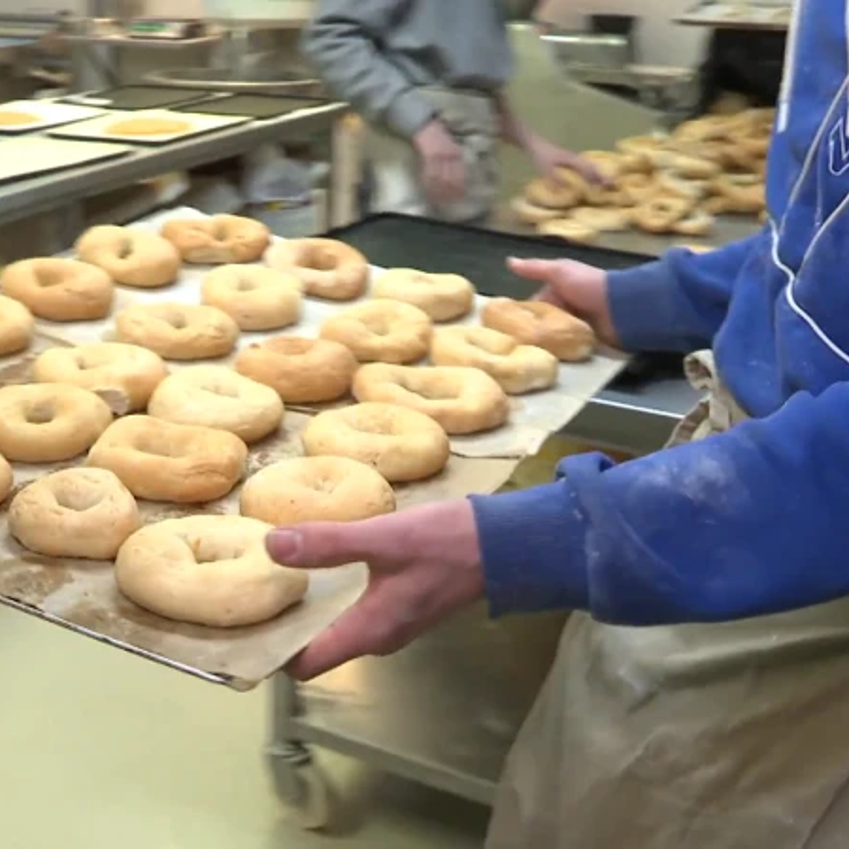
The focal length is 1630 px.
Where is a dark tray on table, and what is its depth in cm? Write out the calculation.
Position in the image: (489, 263)
Opposite edges: (338, 229), (682, 361)
Size in pixels = √((682 - 338)² + (361 - 229)²) = 368 px
True size ≈ 34.3 cm
Distance = focal length · true size / size in pixels = 1630 · 34.3 / 368 = 151.9 cm
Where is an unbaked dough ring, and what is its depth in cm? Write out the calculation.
Position in the image: (208, 572)
Opposite edges: (117, 561), (308, 585)
Size in pixels = √((308 - 117)² + (585 - 561)²) = 193 px
True size ≈ 11.3 cm
Distance = focal length · true size / size in pixels = 1630 · 11.3 / 193 = 95.4 cm
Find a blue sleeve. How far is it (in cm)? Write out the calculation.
Position in the image: (680, 297)
Opposite edges: (617, 331), (768, 242)
Size in pixels = √((768 - 617)² + (331 - 242)²) = 175 px
True size ≈ 12.9 cm
Distance = focal length · true size / size in pixels = 1630 · 12.9 / 175 = 120.2 cm
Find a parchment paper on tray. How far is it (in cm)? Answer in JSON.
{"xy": [97, 580], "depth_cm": 98.6}
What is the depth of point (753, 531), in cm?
80.5
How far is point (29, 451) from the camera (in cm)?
110.0
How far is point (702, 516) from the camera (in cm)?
81.1
